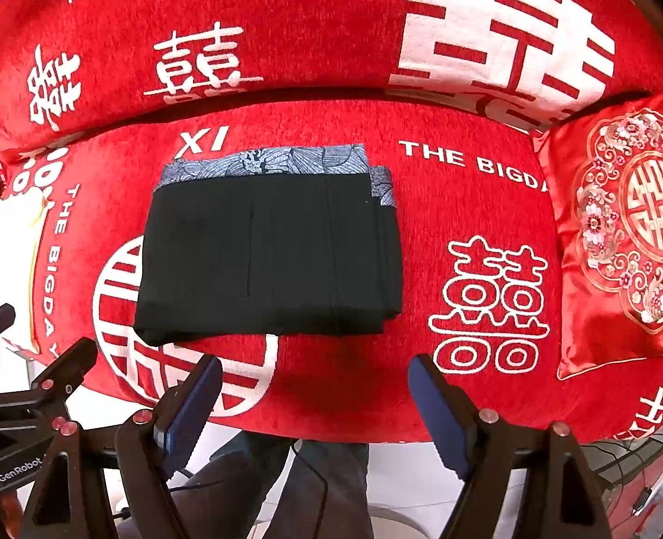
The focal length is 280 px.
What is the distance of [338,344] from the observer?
0.313m

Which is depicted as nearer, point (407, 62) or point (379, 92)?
point (407, 62)

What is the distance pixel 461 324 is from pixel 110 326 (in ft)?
1.644

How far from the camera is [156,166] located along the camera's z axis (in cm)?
39.6

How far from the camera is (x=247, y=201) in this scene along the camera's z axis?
0.903 ft

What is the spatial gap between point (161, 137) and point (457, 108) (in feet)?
1.682

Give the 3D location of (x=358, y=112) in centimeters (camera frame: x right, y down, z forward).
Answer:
(4.3, -23.6, 38.2)

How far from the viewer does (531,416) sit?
0.295m

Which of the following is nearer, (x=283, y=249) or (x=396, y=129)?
(x=283, y=249)

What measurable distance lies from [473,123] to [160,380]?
2.051ft

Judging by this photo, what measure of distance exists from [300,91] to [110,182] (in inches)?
14.37

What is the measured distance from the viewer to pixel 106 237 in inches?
13.99

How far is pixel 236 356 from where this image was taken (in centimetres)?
31.4

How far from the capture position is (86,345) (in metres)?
0.110

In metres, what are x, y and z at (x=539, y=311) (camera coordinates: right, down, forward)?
(0.290, 0.053, 0.313)

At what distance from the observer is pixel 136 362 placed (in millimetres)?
344

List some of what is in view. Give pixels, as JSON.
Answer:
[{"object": "red embroidered cushion", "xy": [626, 245]}]
